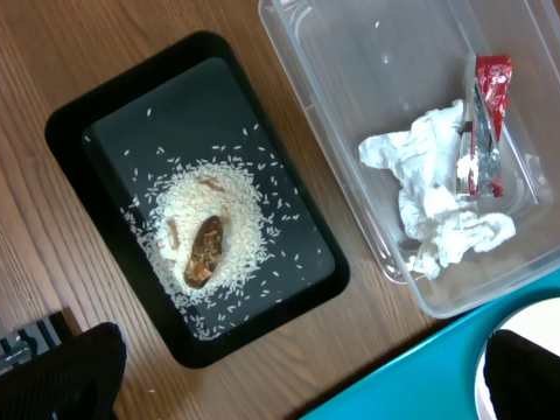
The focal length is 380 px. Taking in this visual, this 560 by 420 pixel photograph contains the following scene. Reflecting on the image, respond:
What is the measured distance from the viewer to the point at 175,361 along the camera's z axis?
0.399 m

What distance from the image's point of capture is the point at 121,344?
98 millimetres

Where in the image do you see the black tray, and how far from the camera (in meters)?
(306, 268), 0.388 meters

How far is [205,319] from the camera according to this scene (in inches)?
15.51

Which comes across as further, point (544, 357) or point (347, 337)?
point (347, 337)

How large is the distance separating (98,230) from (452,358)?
1.238ft

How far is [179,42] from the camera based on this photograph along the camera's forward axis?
0.350 m

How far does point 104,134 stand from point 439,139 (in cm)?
31.7

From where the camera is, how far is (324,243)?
1.263 feet

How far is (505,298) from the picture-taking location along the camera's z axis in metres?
0.379

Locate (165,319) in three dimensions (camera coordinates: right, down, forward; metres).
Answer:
(-0.113, 0.108, 0.383)

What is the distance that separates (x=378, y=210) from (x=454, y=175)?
0.080 metres

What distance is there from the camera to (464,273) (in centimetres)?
37.9

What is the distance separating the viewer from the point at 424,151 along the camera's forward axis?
32.5 cm

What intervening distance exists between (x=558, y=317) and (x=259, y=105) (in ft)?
1.240

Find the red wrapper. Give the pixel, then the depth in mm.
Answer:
(487, 117), 321 mm

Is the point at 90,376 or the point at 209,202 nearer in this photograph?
the point at 90,376

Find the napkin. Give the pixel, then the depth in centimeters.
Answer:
[434, 198], 32.8 centimeters

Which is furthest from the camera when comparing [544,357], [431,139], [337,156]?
[337,156]

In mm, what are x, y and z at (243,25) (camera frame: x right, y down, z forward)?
(-35, -180, 372)

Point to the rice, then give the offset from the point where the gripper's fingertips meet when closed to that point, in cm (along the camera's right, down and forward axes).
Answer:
(237, 216), offset (-4.8, -2.8, 28.7)
